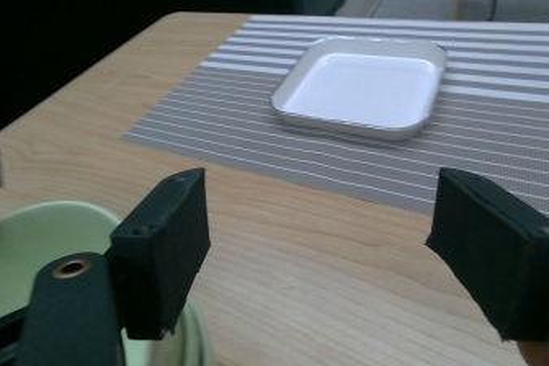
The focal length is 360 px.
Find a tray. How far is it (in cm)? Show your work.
Pixel: (358, 89)
Endpoints: (280, 84), (435, 91)
Size in pixels = √((435 - 280)² + (91 - 84)²) = 155 px
True size ≈ 15.2 cm
Depth = focal length × true size / size in pixels = 360 × 15.2 / 155 = 35.3 cm
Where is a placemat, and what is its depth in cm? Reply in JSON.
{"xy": [531, 124], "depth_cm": 29.4}
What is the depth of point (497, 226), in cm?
7.3
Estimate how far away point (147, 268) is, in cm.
6.8
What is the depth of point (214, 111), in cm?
38.4
